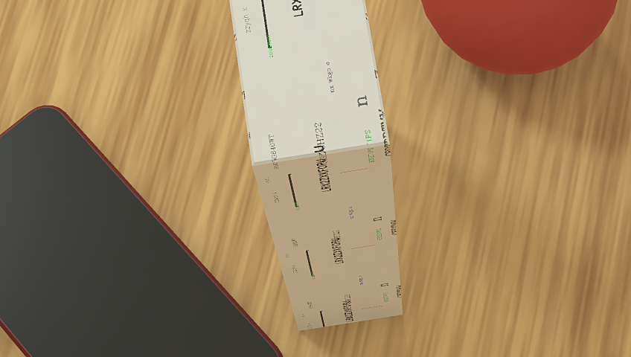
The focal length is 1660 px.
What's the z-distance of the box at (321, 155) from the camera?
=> approx. 0.494 metres
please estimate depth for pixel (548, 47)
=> approx. 0.640 metres
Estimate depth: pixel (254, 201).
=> approx. 0.676 metres
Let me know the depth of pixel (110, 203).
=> approx. 0.671 metres
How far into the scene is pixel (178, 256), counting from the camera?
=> approx. 0.660 metres
